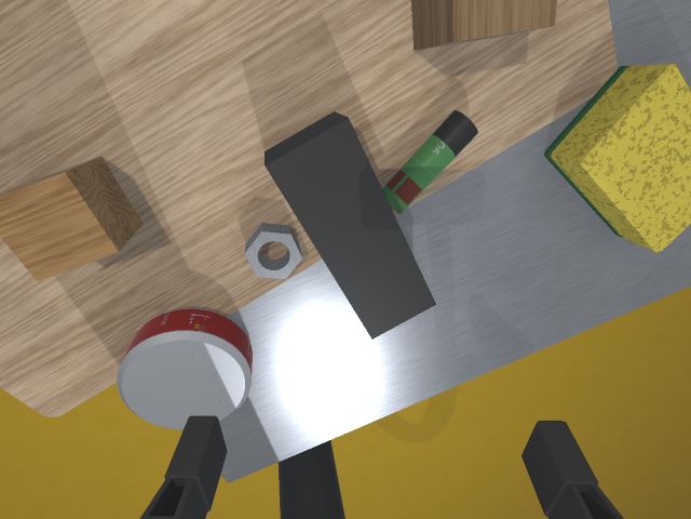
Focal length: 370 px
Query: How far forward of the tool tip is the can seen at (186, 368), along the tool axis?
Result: In the pointing direction, the distance still to close between the jaws and the can seen at (186, 368) is 95 mm.
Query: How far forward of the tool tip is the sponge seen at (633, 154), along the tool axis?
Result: In the pointing direction, the distance still to close between the jaws and the sponge seen at (633, 154) is 167 mm.
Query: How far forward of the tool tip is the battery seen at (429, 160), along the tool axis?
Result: In the pointing direction, the distance still to close between the jaws and the battery seen at (429, 160) is 158 mm.
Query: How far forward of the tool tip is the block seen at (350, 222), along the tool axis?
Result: In the pointing direction, the distance still to close between the jaws and the block seen at (350, 222) is 120 mm.
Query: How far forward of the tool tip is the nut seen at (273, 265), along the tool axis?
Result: In the pointing direction, the distance still to close between the jaws and the nut seen at (273, 265) is 139 mm.
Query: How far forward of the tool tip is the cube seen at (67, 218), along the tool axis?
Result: In the pointing direction, the distance still to close between the jaws and the cube seen at (67, 218) is 93 mm.
